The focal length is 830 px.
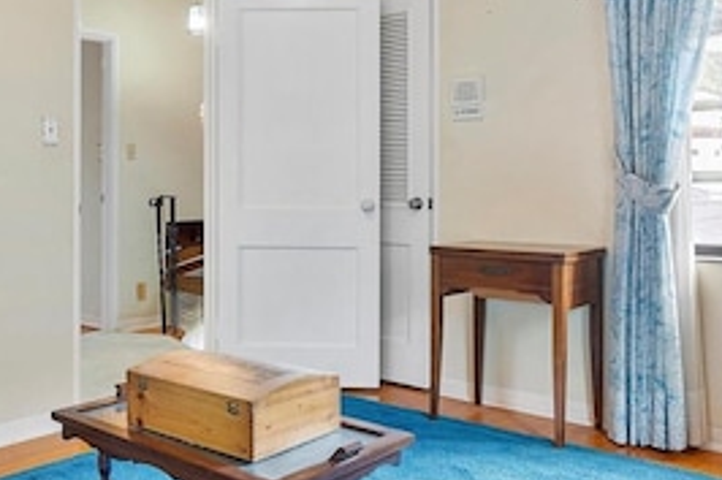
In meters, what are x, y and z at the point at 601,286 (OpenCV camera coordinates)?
(0.95, 0.17, 3.59)

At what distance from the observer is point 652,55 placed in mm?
3316

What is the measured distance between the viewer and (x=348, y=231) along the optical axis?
4.13 metres

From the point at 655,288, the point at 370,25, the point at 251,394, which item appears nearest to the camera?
the point at 251,394

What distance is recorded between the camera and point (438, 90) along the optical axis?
13.2ft

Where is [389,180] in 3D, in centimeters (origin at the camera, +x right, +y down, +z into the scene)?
(12, -31, 422)

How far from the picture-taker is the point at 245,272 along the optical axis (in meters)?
4.13

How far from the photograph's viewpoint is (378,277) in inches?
164

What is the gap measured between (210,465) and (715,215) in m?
2.53

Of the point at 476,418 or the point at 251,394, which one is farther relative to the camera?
the point at 476,418

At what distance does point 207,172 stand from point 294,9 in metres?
0.92

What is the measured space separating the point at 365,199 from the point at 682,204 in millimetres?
1400

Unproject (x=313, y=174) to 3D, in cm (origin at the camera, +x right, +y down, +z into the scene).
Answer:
(-25, -33, 411)

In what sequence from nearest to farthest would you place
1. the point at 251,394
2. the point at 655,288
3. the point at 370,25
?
the point at 251,394 < the point at 655,288 < the point at 370,25

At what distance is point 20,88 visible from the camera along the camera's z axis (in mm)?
3172

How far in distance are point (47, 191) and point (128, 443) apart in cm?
182

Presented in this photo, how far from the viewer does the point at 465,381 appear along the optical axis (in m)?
4.06

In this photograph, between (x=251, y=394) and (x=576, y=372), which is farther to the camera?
(x=576, y=372)

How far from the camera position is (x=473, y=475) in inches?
120

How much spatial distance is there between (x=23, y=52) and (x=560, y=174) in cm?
231

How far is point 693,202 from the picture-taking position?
3.49 meters

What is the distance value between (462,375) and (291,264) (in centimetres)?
96

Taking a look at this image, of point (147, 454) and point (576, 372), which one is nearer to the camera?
point (147, 454)
